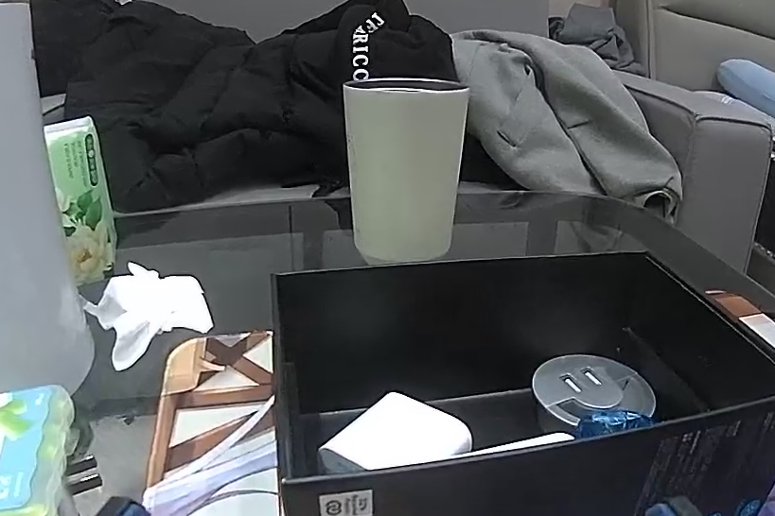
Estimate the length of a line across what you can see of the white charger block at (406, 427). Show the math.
Actual size ≈ 4.8 cm
Edges: (332, 438), (461, 420)
Apparent size = √((461 - 332)² + (438 - 420)²) = 130 px
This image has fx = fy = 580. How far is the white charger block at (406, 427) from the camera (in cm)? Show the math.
Distance from the camera = focal length · actual size / apparent size = 580 · 4.8 / 130 = 21.4 cm
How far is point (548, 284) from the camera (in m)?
0.252
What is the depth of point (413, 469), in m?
0.132
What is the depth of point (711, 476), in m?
0.164
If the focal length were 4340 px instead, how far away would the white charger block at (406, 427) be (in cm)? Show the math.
Distance from the camera = focal length · actual size / apparent size = 4340 · 4.8 / 130 = 160.2 cm
